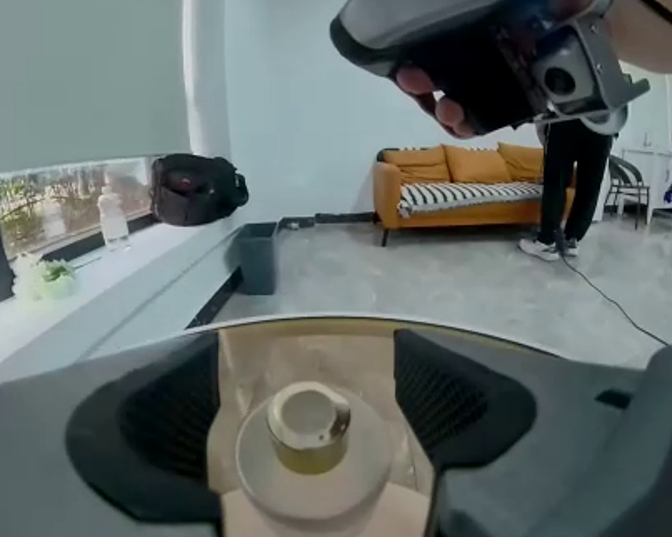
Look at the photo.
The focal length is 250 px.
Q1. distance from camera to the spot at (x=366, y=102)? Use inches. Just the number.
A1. 73.1

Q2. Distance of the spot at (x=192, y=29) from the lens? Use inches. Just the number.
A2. 29.9

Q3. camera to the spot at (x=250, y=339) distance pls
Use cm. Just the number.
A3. 29.2

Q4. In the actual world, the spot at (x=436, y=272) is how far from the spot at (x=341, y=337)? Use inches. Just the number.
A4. 49.3

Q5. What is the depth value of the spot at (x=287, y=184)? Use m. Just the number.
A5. 2.144

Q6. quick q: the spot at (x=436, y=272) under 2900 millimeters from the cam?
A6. yes

